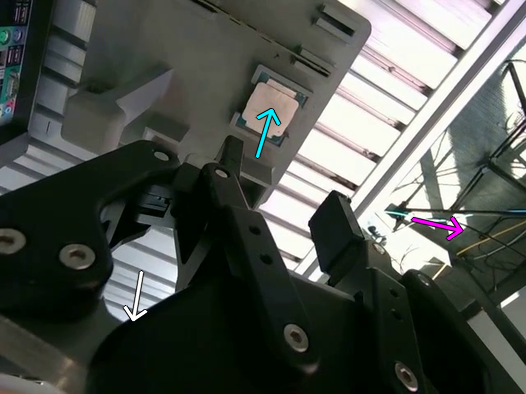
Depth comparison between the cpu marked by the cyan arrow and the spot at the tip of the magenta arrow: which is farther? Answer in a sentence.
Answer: I'd go with the spot at the tip of the magenta arrow.
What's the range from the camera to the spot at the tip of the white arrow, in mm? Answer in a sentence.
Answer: It's roughly 62 millimeters from the lens.
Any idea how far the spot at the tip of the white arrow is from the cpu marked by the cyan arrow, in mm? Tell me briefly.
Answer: Just about 259 millimeters.
